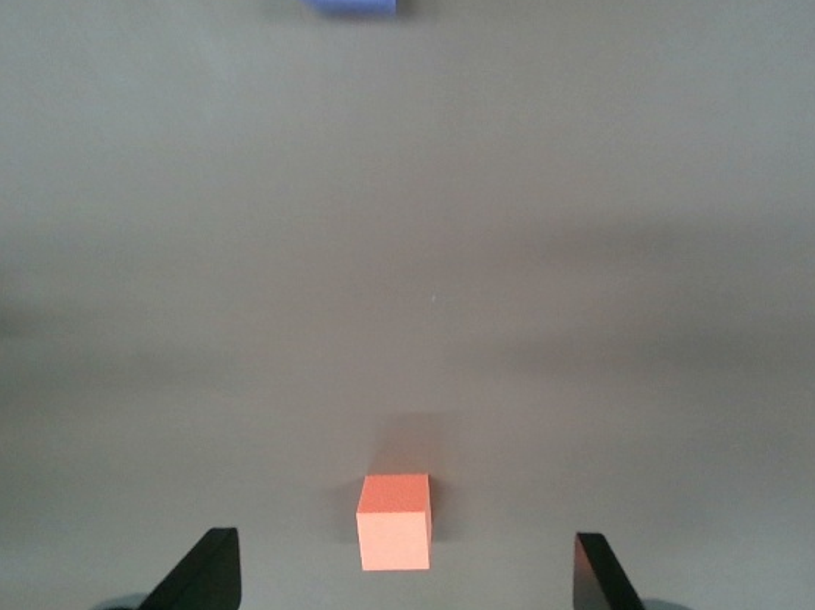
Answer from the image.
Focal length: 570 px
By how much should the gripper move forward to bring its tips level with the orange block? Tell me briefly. 313 mm along the approach axis.
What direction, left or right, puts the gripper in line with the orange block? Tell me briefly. Left.
